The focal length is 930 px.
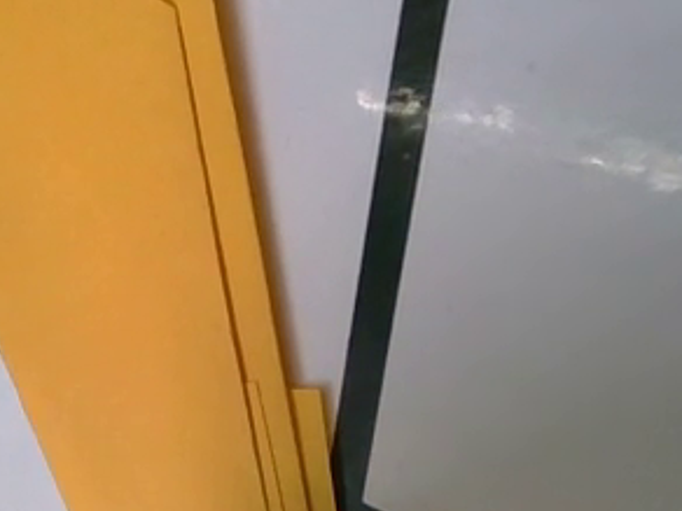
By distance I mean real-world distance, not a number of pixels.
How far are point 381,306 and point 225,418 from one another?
0.069 ft

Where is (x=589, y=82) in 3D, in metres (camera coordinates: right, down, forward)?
(0.016, -0.011, 0.065)

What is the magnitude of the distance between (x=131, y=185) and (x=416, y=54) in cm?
3.3

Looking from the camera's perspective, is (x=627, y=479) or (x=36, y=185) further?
(x=36, y=185)

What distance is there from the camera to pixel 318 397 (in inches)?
3.16

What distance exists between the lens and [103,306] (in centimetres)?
9.7

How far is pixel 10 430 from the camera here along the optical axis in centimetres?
11.2

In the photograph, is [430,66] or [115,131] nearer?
[430,66]

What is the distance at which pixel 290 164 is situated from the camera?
8.1 cm

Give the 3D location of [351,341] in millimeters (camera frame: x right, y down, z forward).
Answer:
(1, 7, 78)

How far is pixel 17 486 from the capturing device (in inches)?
4.41

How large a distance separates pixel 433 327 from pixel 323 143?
0.059 feet

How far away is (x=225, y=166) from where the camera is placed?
84 millimetres

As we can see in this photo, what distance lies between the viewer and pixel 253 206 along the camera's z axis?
8.3 centimetres

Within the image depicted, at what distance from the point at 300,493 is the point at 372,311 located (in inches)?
0.73

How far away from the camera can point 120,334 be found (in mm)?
96

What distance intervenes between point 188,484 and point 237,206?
0.029 meters

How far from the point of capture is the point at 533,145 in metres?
0.068

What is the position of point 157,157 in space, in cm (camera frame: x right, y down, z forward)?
(-1.8, -0.9, 8.9)

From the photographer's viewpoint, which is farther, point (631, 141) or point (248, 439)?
point (248, 439)
